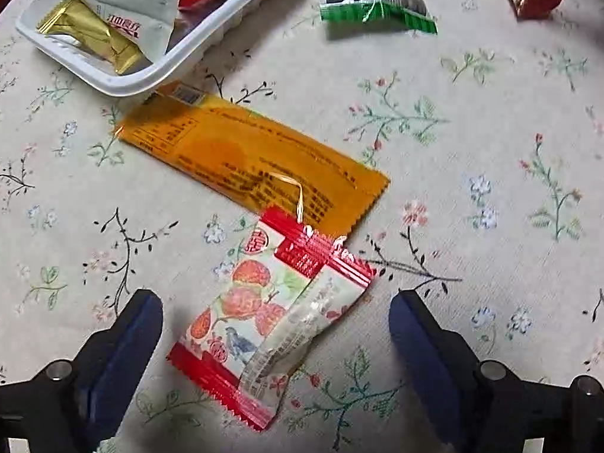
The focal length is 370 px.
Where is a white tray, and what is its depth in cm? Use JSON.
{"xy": [192, 40], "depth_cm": 14.3}
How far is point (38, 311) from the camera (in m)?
0.141
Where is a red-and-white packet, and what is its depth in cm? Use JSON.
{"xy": [281, 325], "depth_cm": 12.1}
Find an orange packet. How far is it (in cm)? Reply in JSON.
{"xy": [251, 159], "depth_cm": 14.4}
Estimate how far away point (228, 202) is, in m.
0.146
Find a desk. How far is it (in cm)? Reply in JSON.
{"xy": [553, 153], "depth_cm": 12.4}
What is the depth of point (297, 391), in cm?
11.3
